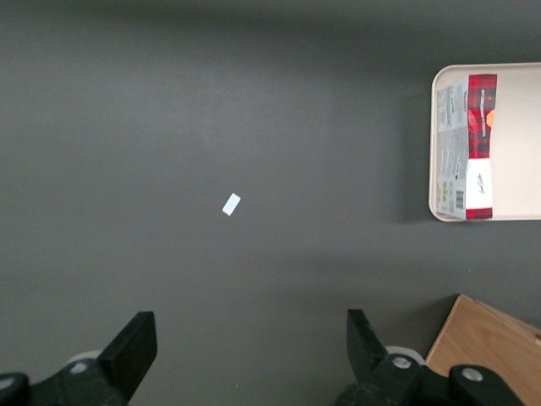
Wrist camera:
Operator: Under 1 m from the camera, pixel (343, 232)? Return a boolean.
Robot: True
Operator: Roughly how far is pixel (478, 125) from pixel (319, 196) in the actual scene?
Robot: 0.260 m
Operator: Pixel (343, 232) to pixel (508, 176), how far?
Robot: 0.305 m
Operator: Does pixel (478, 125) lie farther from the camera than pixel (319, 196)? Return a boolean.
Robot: False
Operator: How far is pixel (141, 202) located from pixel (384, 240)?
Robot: 0.445 m
